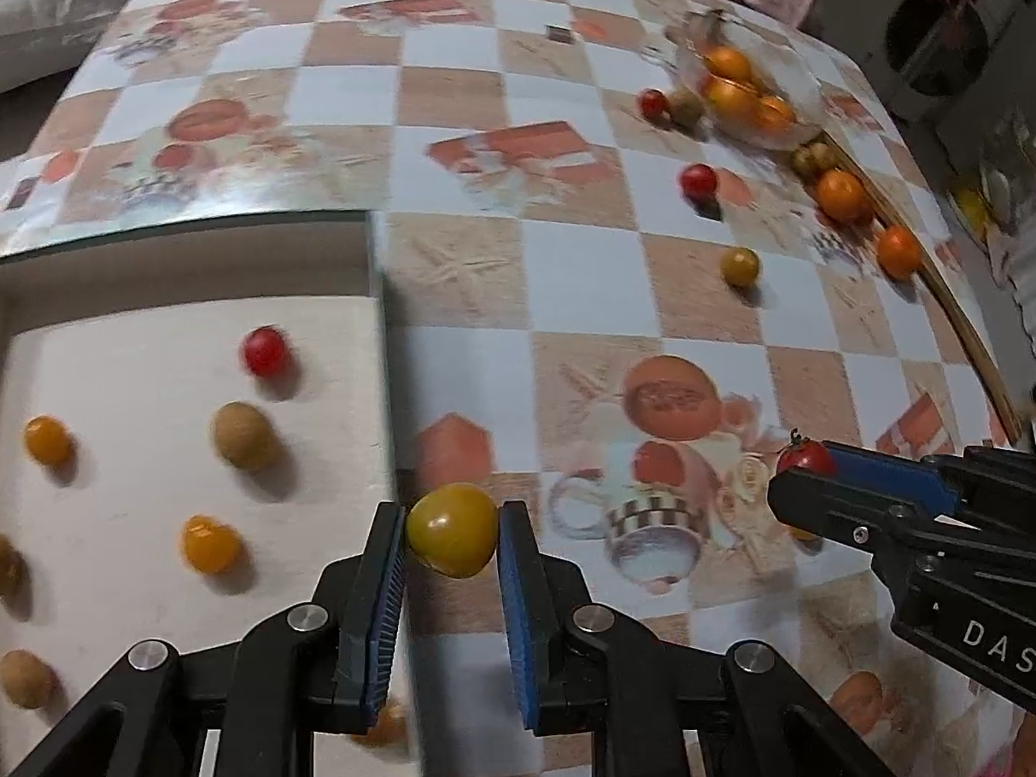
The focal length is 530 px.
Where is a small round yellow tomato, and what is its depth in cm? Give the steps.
Pixel: (454, 524)
Endpoints: (451, 484), (451, 576)
Apparent size = 576 − 484 = 92 px
Real size ≈ 2.0 cm
Depth = focal length × real size ÷ apparent size = 530 × 2.0 ÷ 92 = 11.5 cm
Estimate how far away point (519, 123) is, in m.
0.282
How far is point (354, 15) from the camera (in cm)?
31.5
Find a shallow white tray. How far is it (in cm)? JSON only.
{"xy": [117, 335], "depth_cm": 20.7}
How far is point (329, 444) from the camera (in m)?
0.202
